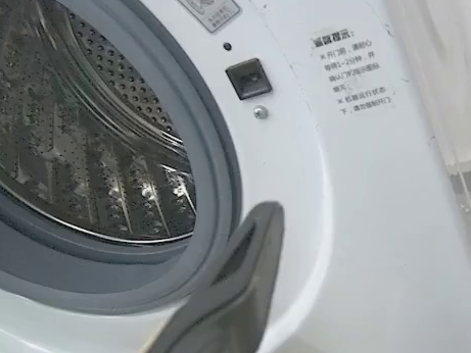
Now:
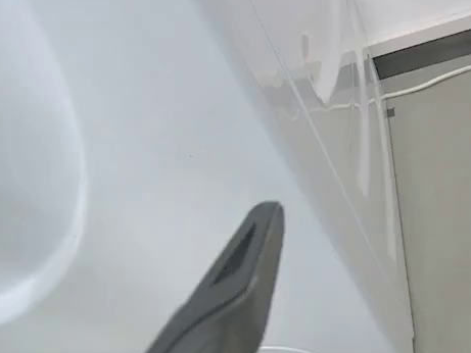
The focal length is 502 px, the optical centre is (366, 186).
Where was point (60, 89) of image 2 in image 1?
[328, 214]
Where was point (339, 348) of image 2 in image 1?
out of view
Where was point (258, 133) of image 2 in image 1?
[459, 252]
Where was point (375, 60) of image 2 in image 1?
out of view
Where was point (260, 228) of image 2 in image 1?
on the gripper
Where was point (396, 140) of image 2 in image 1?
out of view
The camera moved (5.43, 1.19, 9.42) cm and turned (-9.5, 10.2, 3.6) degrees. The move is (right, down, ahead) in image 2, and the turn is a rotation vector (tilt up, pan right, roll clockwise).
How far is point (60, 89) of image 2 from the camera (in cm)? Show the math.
Match in image 1: (328, 214)
Lens distortion: small
Corrected for the turn = (328, 214) rotated by (9.5, -10.2, -3.6) degrees = (235, 135)
Disparity in x = 235 − 60 = 175 px
Pixels from centre = 235 − 366 = -131 px
Depth = (focal length × move right − pixels from centre × move ahead) / disparity = (502 × 5.43 − (-131) × 9.42) / 175 = (2725.86 − (-1234.02)) / 175 = 3959.88 / 175 = 22.6 cm
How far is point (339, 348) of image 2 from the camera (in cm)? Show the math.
Match in image 1: out of view, so can't triangulate
Depth by eye ≈ 39.9 cm
